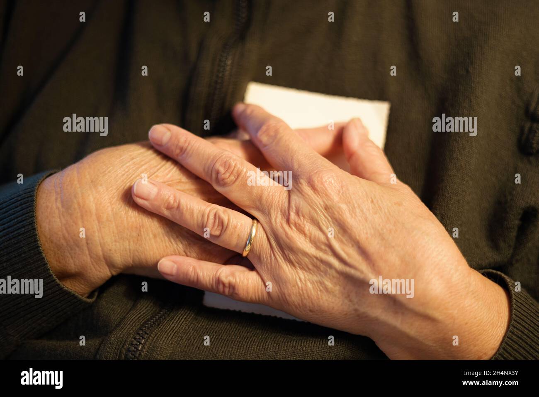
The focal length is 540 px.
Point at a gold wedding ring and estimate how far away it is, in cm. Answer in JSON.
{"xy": [250, 238], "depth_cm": 27.7}
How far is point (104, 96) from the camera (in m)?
0.340
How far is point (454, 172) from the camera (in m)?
0.306
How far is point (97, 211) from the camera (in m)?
0.283
